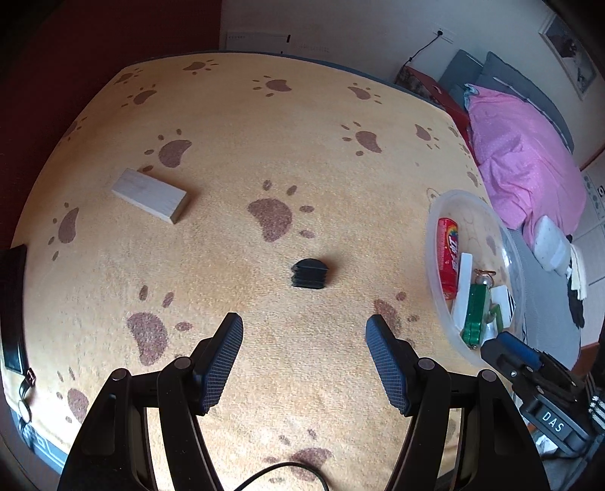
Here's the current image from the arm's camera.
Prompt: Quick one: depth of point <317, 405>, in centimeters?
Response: That's 16.8 centimeters.

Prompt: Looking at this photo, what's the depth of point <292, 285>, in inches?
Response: I'd say 7.8 inches.

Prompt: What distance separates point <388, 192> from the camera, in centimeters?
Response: Approximately 25.7 centimeters.

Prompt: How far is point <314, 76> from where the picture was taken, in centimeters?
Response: Roughly 31.9 centimeters.

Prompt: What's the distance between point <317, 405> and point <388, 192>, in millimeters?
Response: It's about 239 millimeters.

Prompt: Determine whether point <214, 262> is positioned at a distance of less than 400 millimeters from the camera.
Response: Yep

